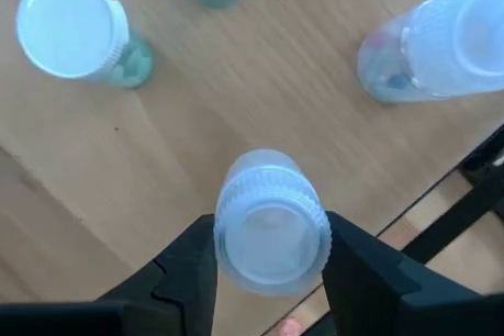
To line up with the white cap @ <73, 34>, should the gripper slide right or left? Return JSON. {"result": "left"}
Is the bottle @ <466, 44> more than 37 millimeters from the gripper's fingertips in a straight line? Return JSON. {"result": true}
